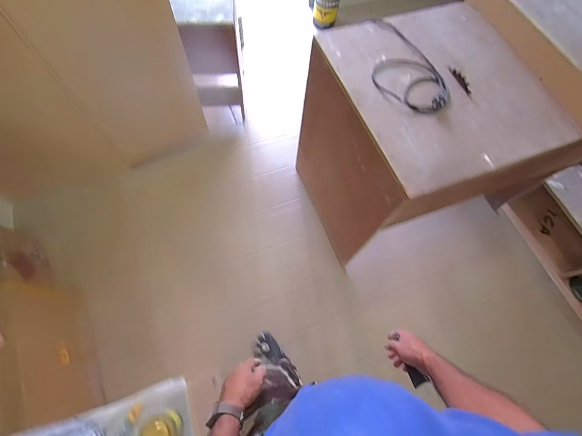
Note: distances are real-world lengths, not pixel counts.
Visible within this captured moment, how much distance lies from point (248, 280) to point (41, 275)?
0.87 meters

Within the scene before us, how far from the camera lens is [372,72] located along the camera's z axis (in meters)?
0.85

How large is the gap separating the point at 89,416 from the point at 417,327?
1.95 meters

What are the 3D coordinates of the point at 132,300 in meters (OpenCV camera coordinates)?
(-0.682, 0.355, 1.269)

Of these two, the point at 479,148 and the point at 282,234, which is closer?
the point at 479,148

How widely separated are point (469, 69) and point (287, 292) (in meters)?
1.07

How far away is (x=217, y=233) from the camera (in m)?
1.40

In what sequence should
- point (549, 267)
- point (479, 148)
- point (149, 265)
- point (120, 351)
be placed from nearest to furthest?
point (479, 148) → point (120, 351) → point (149, 265) → point (549, 267)

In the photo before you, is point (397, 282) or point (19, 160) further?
point (397, 282)

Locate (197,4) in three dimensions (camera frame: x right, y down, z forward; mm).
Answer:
(-378, -870, 1201)

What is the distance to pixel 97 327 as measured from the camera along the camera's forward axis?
1211 mm

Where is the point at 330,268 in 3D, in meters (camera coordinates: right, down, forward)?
(0.183, 0.236, 1.385)

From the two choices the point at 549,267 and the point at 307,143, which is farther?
the point at 549,267

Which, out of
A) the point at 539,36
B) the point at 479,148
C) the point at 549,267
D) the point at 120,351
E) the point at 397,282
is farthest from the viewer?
the point at 397,282

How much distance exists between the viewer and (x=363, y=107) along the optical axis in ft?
2.62

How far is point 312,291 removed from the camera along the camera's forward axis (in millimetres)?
1356

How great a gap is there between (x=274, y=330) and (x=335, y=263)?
0.41 meters

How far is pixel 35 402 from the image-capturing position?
83.6 cm

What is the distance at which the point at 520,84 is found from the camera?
2.809ft

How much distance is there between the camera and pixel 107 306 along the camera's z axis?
123.7 cm

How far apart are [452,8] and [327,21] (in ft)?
4.02

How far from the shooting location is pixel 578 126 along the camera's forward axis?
0.85m

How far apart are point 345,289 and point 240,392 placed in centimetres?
91.0
